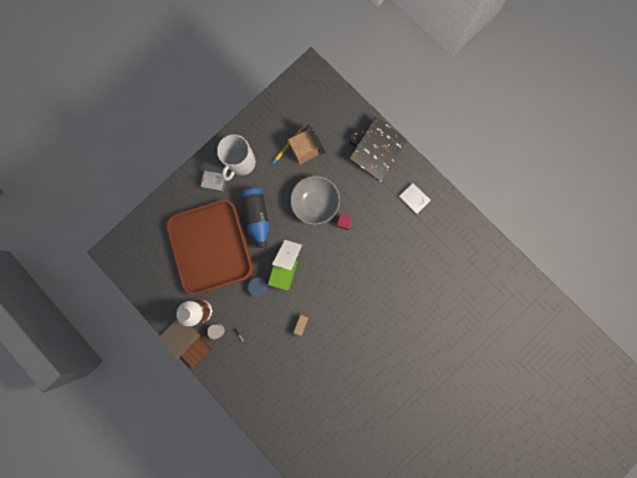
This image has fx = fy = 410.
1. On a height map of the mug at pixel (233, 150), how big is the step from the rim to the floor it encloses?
10.2cm
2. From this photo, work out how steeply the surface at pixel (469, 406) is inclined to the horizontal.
0 deg
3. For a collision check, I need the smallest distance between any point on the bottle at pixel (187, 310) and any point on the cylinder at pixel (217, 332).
2.1cm
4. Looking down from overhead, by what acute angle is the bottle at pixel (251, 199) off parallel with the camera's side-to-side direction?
78 deg
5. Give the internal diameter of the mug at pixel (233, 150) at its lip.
8.2cm
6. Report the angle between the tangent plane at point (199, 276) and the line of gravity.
90 deg
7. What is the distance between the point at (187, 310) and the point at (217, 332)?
13.6cm
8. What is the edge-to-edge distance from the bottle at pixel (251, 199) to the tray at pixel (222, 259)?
1.8cm
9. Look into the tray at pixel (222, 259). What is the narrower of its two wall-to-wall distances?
19.1cm
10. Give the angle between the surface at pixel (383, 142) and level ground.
20 deg
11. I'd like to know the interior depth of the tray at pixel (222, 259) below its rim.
2.1cm
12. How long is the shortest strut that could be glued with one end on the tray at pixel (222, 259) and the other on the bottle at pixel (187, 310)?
1.7cm
